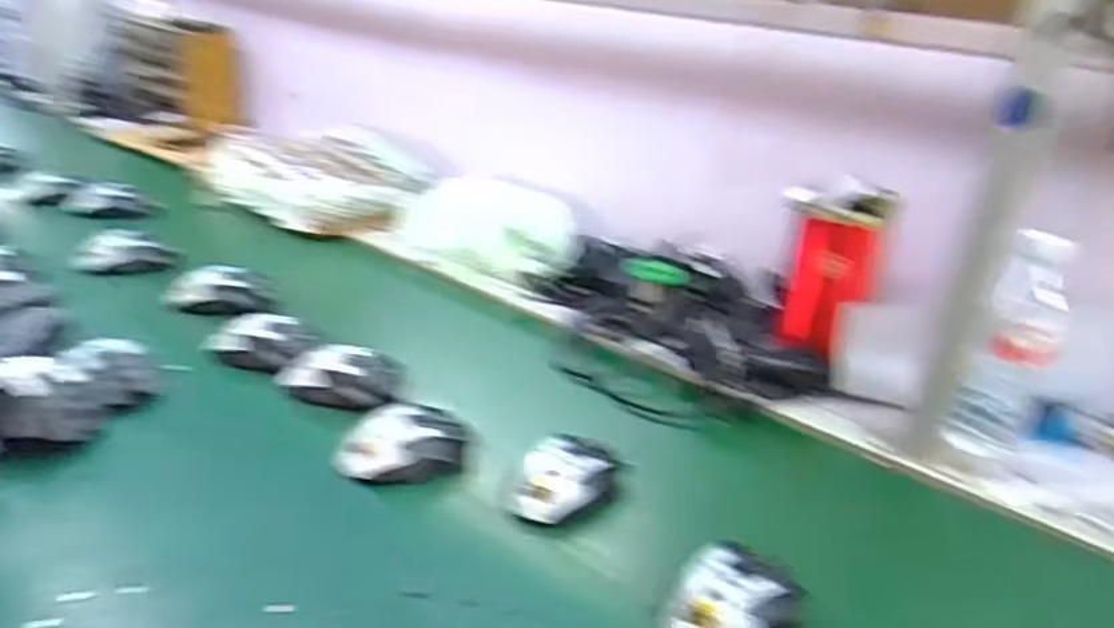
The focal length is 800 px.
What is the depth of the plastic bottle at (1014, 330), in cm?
77.7
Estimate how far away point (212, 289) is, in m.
0.95
